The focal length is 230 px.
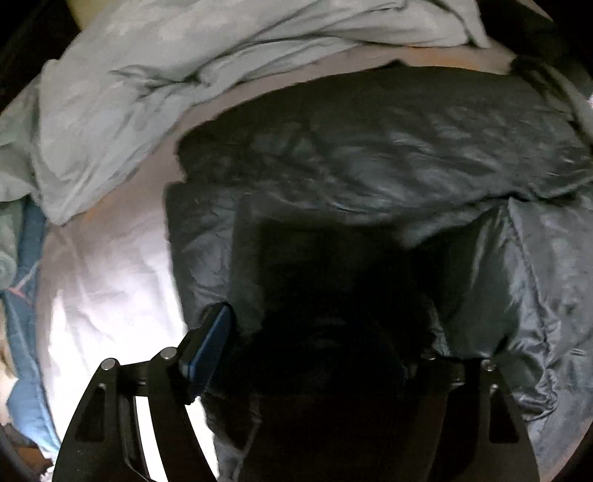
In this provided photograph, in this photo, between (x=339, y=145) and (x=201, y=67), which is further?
(x=201, y=67)

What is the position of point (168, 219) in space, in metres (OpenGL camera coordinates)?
(-0.088, 0.020, -0.140)

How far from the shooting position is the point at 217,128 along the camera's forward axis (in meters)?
0.156

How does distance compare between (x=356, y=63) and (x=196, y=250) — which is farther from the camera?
(x=356, y=63)

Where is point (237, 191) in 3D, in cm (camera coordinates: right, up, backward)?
(-3.5, 3.4, -13.3)

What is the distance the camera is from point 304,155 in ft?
0.434

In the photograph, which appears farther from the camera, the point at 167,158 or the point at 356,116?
the point at 167,158

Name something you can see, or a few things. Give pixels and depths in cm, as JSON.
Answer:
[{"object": "white bed sheet", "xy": [111, 297], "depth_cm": 16.9}, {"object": "black puffer jacket", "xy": [389, 148], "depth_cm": 12.1}]

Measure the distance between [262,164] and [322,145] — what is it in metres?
0.040

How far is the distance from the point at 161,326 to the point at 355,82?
10.10 inches

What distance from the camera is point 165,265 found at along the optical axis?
170 mm

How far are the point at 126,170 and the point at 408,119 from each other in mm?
317

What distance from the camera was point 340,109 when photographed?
140 millimetres

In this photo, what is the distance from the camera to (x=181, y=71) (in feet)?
0.715

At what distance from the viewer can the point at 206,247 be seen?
0.128 m

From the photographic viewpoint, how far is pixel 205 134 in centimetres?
15.7

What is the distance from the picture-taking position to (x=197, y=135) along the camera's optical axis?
0.159m

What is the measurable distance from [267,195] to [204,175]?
5.4 centimetres
